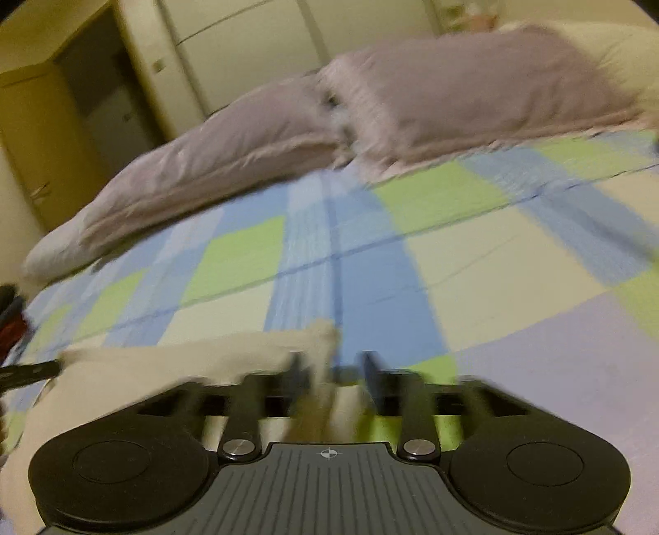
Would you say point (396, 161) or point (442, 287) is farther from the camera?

Point (396, 161), by depth.

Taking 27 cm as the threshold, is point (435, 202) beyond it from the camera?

yes

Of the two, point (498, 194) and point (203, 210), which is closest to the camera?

Point (498, 194) is closest.

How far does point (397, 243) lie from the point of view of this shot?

It's about 30.0 cm away.

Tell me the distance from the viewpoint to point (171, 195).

The camera is 60.2 cm from point (171, 195).

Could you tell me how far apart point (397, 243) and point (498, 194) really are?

That's roughly 14.7 cm.

